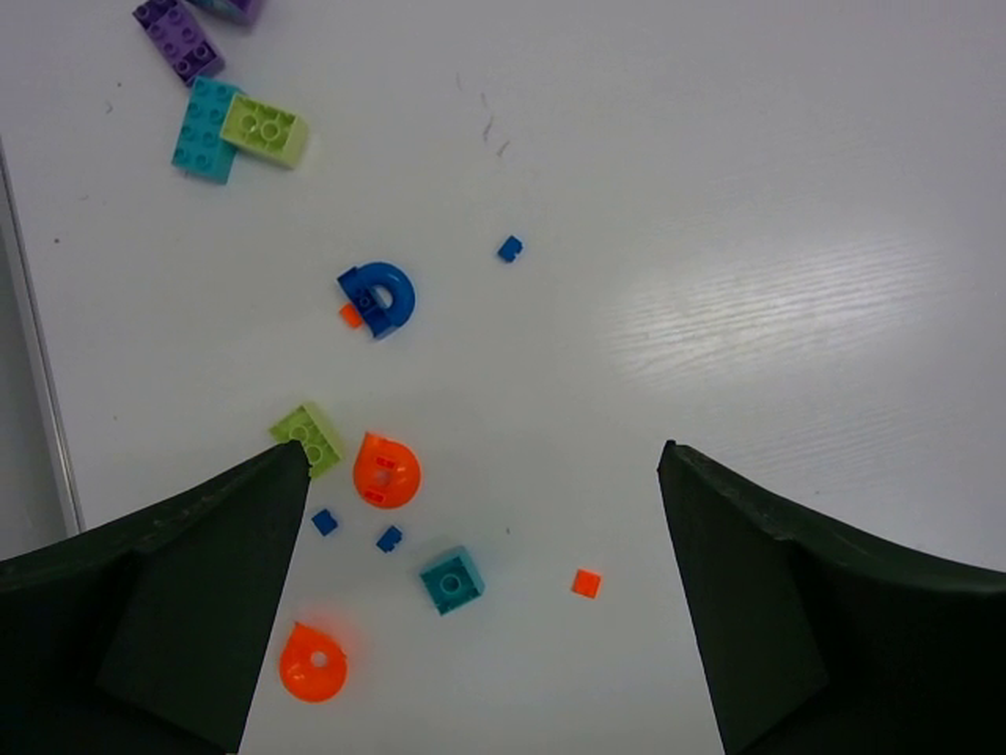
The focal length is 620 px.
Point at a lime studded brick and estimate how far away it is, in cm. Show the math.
Pixel: (305, 425)
Endpoints: (289, 413), (330, 467)
Size in pixels = √((330 − 289)² + (467 − 413)²) = 68 px
Actual size ≈ 4.5 cm
Distance = focal length × actual size / size in pixels = 620 × 4.5 / 68 = 41.0 cm
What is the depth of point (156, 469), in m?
0.440
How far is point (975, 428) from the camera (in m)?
0.398
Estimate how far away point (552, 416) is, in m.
0.419
